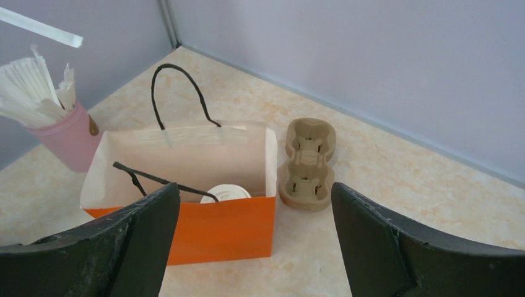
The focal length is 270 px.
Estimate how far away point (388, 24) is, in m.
0.55
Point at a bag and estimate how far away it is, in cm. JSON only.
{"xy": [199, 154], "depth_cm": 40.4}
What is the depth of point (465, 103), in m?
0.57
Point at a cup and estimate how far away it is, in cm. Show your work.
Position in the image: (72, 136)
Edge pixels: (53, 153), (88, 114)
Apparent size = sqrt((88 - 53)^2 + (153 - 114)^2) = 52 px
Actual size ≈ 10.7 cm
Distance = focal length * actual size / apparent size = 270 * 10.7 / 52 = 55.6 cm
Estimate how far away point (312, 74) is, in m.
0.74
